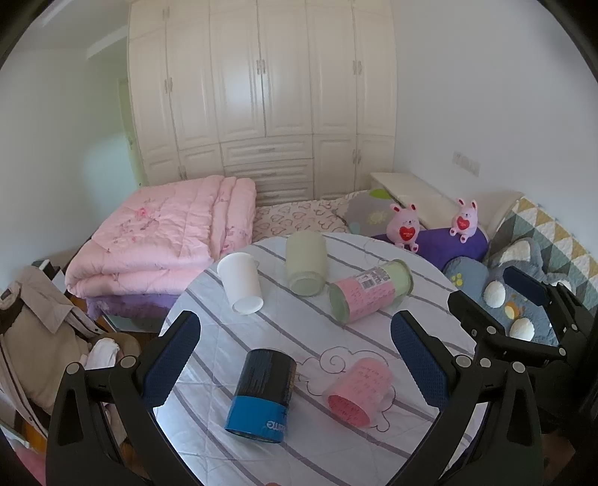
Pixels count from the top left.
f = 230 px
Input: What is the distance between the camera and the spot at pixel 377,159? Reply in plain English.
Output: The depth is 6.4 ft.
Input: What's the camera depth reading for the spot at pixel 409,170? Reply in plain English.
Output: Close to 5.7 ft.
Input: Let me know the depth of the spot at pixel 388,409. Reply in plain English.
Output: Depth: 0.7 ft.
